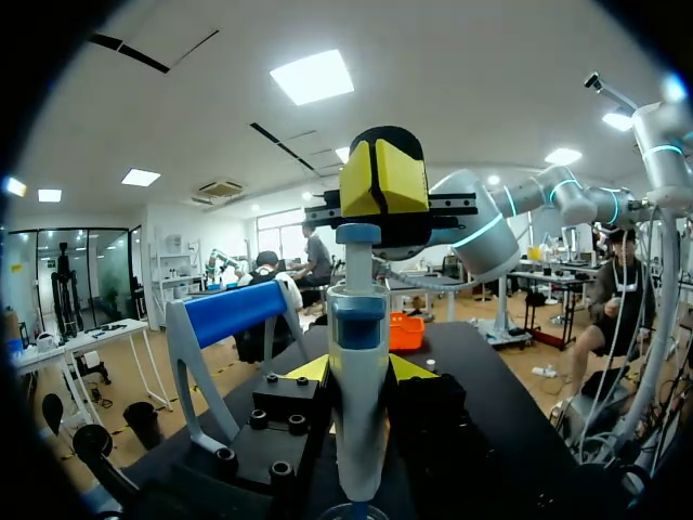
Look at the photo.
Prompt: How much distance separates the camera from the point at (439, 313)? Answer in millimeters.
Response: 3611 millimeters.

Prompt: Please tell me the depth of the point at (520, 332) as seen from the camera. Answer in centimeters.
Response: 203.6 centimeters.

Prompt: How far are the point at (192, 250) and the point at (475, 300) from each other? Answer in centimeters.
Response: I get 611.9 centimeters.

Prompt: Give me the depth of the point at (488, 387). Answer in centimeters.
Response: Around 41.0 centimeters.

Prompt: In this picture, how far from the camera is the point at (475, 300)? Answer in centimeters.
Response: Maybe 430.9 centimeters.

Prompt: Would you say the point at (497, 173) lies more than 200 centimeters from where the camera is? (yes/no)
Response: yes

